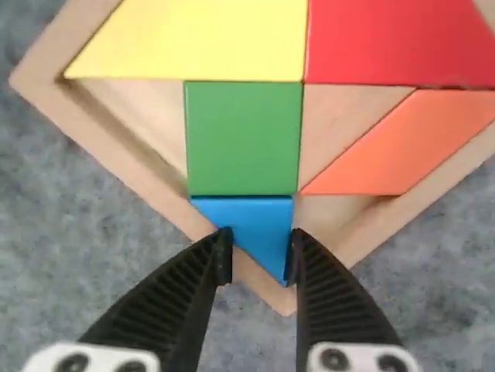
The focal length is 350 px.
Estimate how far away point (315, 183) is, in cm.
11.3
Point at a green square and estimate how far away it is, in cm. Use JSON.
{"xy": [243, 125], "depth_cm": 10.6}
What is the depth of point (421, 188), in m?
0.115
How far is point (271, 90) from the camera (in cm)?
10.2
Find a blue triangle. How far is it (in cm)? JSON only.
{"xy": [260, 221], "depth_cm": 11.8}
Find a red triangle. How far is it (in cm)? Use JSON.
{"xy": [434, 43], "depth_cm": 10.0}
